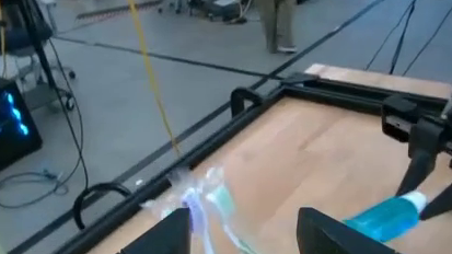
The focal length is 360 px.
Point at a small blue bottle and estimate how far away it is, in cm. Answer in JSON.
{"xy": [385, 221], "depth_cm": 32.4}
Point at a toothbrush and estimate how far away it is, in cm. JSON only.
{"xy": [190, 198], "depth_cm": 50.2}
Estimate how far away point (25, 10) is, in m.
2.445
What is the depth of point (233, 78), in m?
2.967
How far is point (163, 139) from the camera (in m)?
2.321
